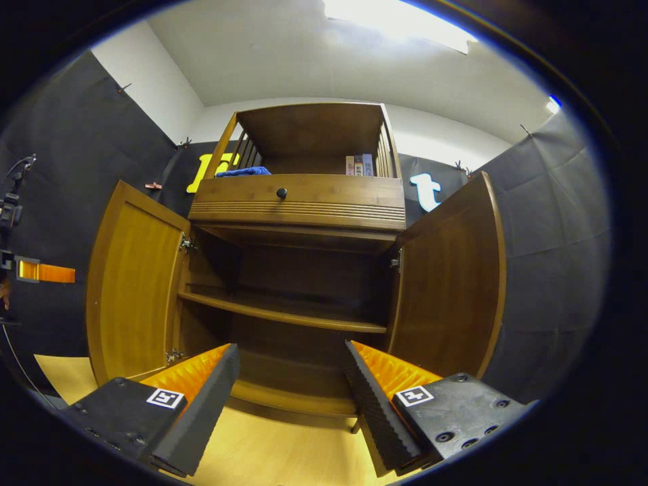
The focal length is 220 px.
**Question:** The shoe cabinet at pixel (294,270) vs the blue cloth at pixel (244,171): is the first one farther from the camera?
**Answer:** yes

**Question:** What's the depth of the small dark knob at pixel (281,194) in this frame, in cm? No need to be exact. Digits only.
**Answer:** 49

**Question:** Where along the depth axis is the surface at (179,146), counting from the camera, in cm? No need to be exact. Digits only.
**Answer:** 110

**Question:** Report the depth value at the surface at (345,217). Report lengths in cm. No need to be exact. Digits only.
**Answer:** 48

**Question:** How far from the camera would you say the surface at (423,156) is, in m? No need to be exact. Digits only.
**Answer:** 1.36

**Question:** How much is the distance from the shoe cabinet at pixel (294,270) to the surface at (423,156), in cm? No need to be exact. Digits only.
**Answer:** 132

